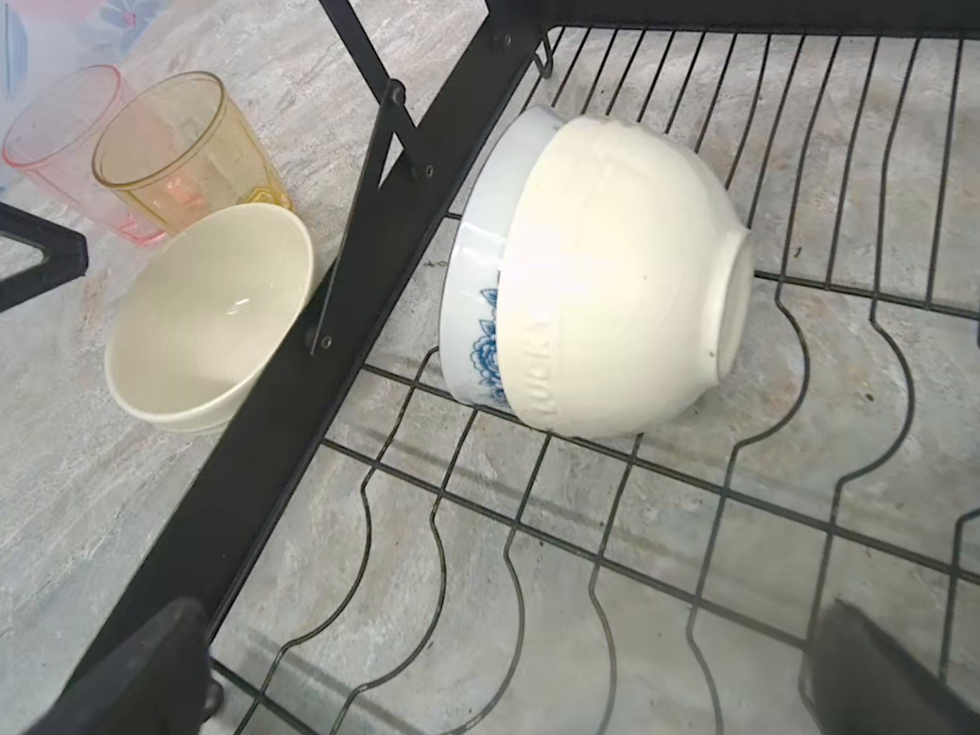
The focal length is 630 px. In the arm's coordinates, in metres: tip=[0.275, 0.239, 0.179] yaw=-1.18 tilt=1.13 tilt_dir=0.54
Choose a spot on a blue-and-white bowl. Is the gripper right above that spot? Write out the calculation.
Blue-and-white bowl: at (468, 301)
Going straight down, the gripper lands at: (641, 722)
Error right in the image ≈ -0.030 m
Error up in the image ≈ 0.101 m
Image right, in the arm's axes = (cos(yaw), sin(yaw)) = (cos(-1.18), sin(-1.18)) = (0.381, -0.925)
Image up, in the arm's axes = (-sin(yaw), cos(yaw)) = (0.925, 0.381)
Move = error right × image right + error up × image up = -0.030 × (0.381, -0.925) + 0.101 × (0.925, 0.381) = (0.082, 0.066) m
New position = tip + move = (0.275, 0.239) + (0.082, 0.066) = (0.357, 0.305) m
Length of the move = √(0.082² + 0.066²) = 0.105 m
Lined up (within 0.02 m)? 0.105 ≥ 0.02, so no
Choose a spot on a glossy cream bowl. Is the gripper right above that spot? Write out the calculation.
Glossy cream bowl: at (631, 254)
Going straight down, the gripper lands at: (641, 722)
Error right in the image ≈ 0.024 m
Error up in the image ≈ 0.099 m
Image right, in the arm's axes = (cos(yaw), sin(yaw)) = (cos(-1.18), sin(-1.18)) = (0.381, -0.925)
Image up, in the arm's axes = (-sin(yaw), cos(yaw)) = (0.925, 0.381)
Move = error right × image right + error up × image up = 0.024 × (0.381, -0.925) + 0.099 × (0.925, 0.381) = (0.101, 0.016) m
New position = tip + move = (0.275, 0.239) + (0.101, 0.016) = (0.376, 0.255) m
Length of the move = √(0.101² + 0.016²) = 0.102 m
Lined up (within 0.02 m)? 0.102 ≥ 0.02, so no
